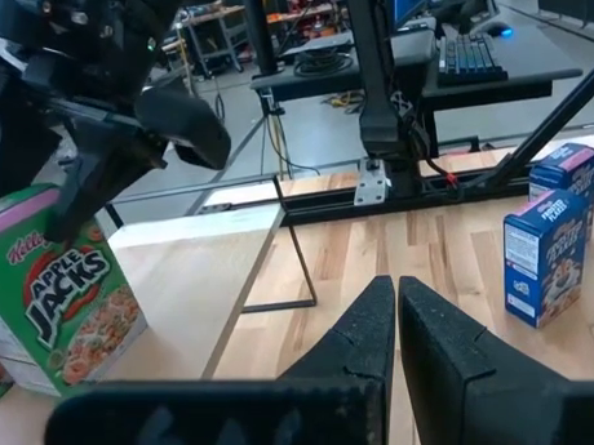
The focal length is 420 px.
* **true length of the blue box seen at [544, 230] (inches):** 5.2
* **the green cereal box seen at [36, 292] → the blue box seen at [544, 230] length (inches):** 14.7
